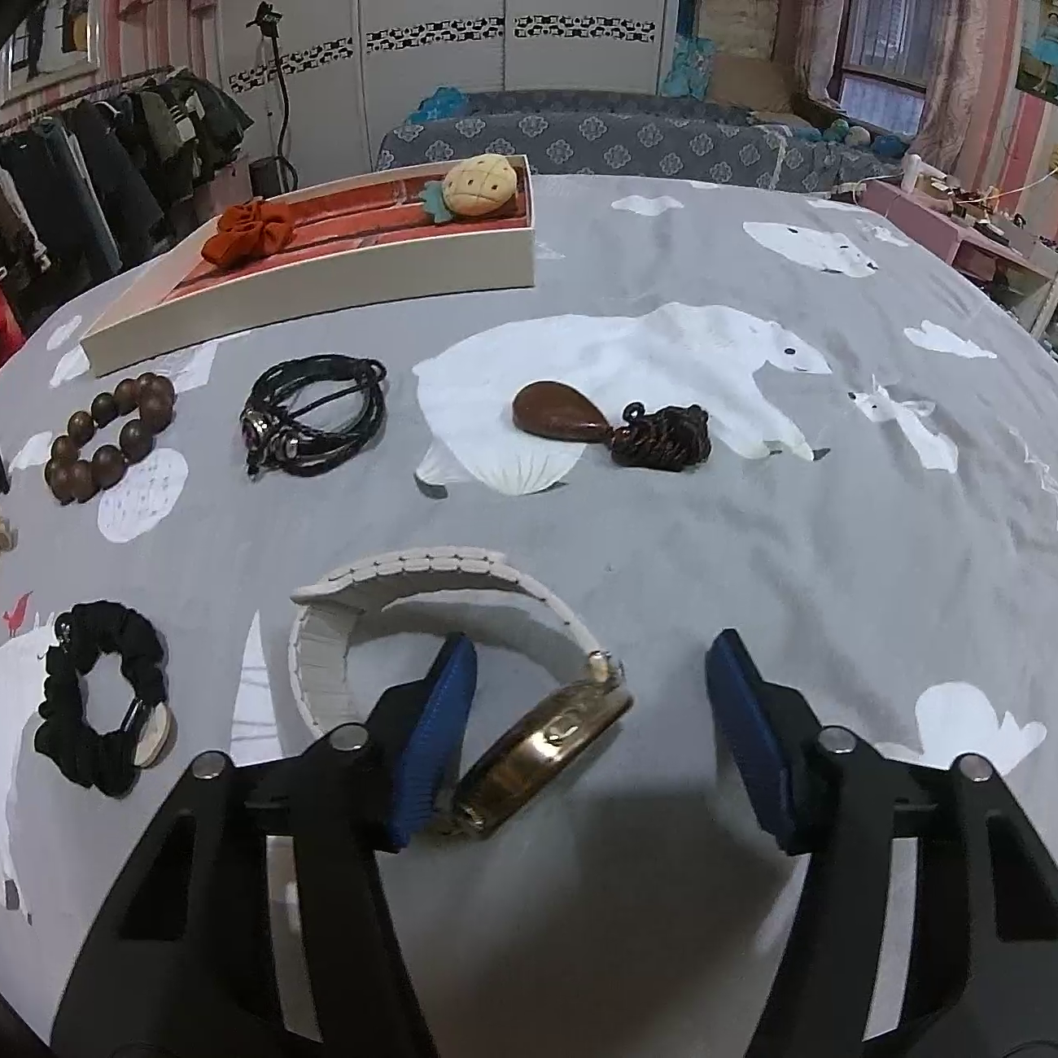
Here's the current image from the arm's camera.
<question>Actual length of the brown stone pendant near (545,409), please. [centimetres] Number only.</question>
<answer>3.3</answer>
<question>Could you estimate how far the brown stone pendant near (545,409) is from the camera in centimetres? Number only.</question>
<answer>17.5</answer>
<question>For the log: distance between the brown stone pendant near (545,409) and the grey bedsheet near (1011,604) in centimetres? Number only.</question>
<answer>18.5</answer>
<question>How far away does the grey bedsheet near (1011,604) sit from the point where this was shot in centimetres? Number only.</question>
<answer>13.0</answer>
